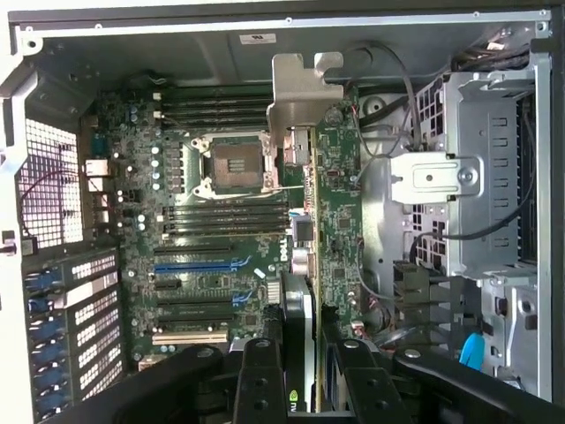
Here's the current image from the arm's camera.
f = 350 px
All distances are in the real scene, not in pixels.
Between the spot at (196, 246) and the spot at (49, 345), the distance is 16.6 cm.
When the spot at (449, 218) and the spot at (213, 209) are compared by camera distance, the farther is the spot at (213, 209).
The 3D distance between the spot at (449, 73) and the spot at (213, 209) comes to 28.3 cm.
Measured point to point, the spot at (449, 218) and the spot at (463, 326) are 10.2 cm apart.
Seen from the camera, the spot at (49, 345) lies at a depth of 28.9 cm.
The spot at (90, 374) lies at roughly 33.3 cm from the camera.
